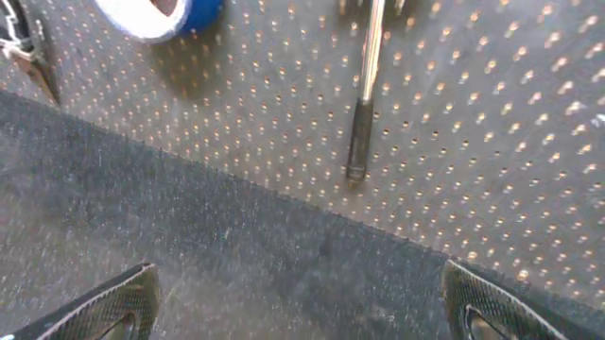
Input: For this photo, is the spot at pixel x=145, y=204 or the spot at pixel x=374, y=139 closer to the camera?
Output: The spot at pixel x=374, y=139 is the nearer one.
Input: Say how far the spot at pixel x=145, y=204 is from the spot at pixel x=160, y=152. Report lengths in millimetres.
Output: That's roughly 83 mm.
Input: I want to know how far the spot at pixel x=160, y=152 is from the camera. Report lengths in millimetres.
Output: Roughly 385 mm from the viewpoint.
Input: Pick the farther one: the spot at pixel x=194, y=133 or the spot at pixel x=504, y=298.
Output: the spot at pixel x=194, y=133
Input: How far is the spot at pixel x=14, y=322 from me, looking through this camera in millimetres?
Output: 233 mm.
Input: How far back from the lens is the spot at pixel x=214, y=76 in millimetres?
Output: It's about 302 mm away.
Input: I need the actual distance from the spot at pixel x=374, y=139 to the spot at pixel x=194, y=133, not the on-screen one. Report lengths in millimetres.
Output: I'd say 204 mm.
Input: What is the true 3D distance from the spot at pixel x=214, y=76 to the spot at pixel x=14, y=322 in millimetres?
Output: Around 255 mm.
